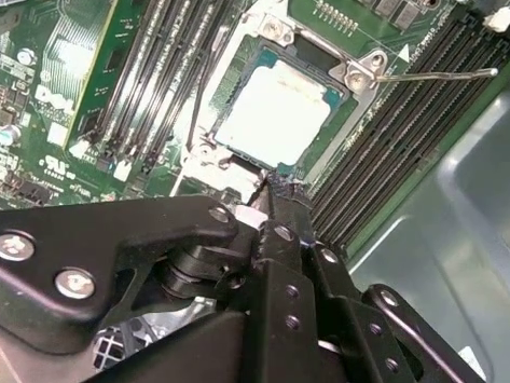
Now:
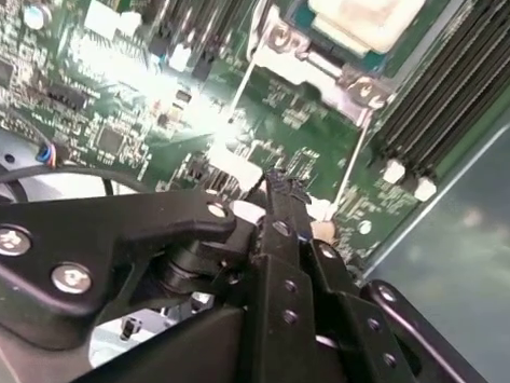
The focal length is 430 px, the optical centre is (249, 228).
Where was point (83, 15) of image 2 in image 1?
[46, 132]
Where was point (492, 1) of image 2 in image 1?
[378, 124]
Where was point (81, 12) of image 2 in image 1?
[44, 130]
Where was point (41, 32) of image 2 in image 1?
[12, 145]
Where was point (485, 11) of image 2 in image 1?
[373, 132]
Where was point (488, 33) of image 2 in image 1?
[378, 148]
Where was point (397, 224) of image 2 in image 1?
hidden
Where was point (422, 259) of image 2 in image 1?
hidden
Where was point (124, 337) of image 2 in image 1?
out of view
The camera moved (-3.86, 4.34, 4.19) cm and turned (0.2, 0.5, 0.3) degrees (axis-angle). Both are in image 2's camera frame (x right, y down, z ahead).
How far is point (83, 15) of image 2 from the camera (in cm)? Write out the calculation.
Same point in image 1: (46, 132)
Lens distortion: small
Without the rotation = (46, 132) rotated by (-0.2, -0.5, -0.3) degrees = (41, 134)
Parallax in y = 134 - 15 = 119 px
Pixels from centre = 134 - 228 = -94 px
Depth = (focal length * move down - pixels from centre * move ahead) / parallax = (430 * 4.34 - (-94) * 4.19) / 119 = (1866.2 - (-393.86)) / 119 = 2260.06 / 119 = 19.0 cm
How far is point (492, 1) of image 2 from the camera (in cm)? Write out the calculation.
Same point in image 1: (378, 124)
Lens distortion: small
Without the rotation = (378, 124) rotated by (-0.2, -0.5, -0.3) degrees = (373, 125)
Parallax in y = 125 - 1 = 124 px
Pixels from centre = 125 - 228 = -103 px
Depth = (focal length * move down - pixels from centre * move ahead) / parallax = (430 * 4.34 - (-103) * 4.19) / 124 = (1866.2 - (-431.57)) / 124 = 2297.77 / 124 = 18.5 cm
